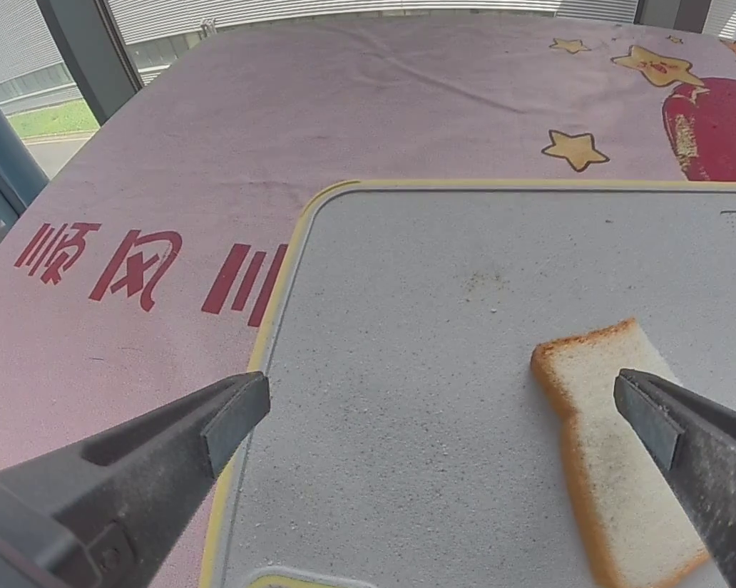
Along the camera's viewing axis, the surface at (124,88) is 92.3 centimeters out.
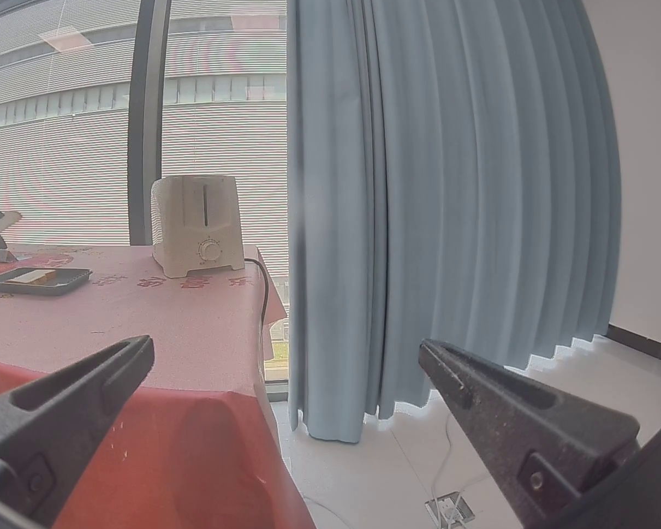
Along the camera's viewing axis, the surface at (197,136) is 91.1 centimeters out.
